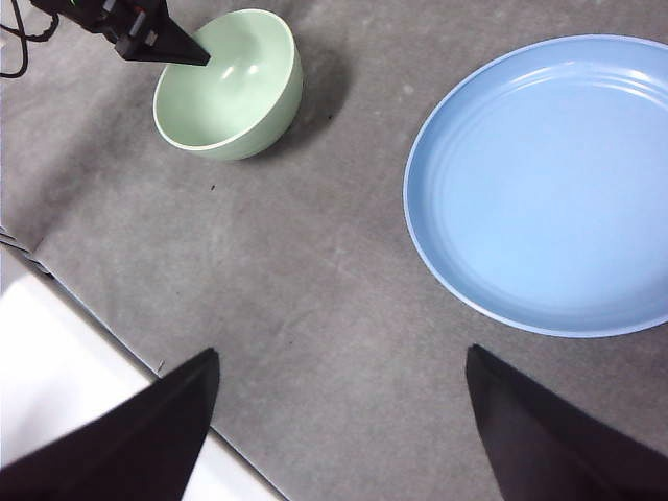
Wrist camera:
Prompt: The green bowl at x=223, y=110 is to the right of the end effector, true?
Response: No

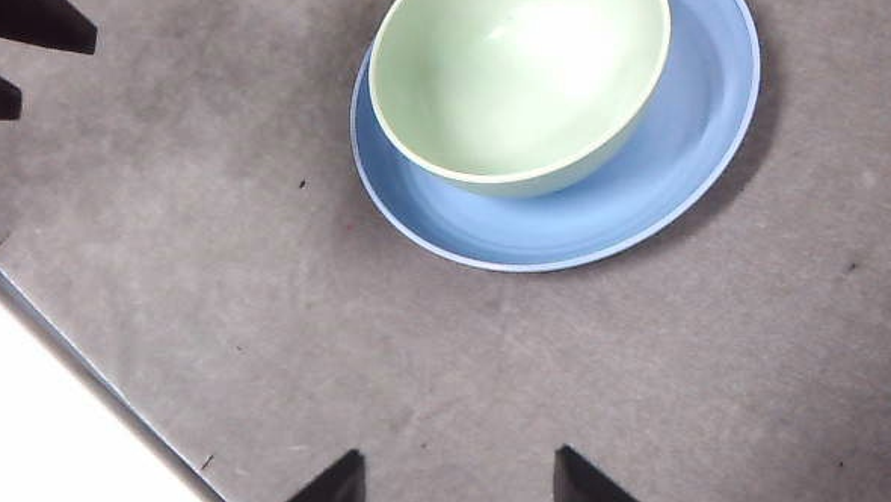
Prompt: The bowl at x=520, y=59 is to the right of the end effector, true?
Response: Yes

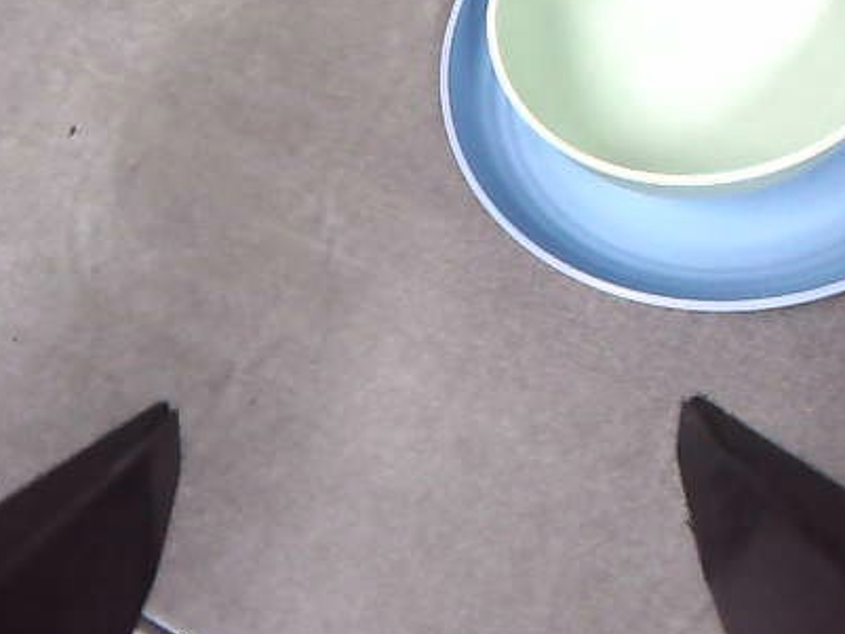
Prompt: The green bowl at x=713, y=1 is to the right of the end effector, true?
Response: Yes

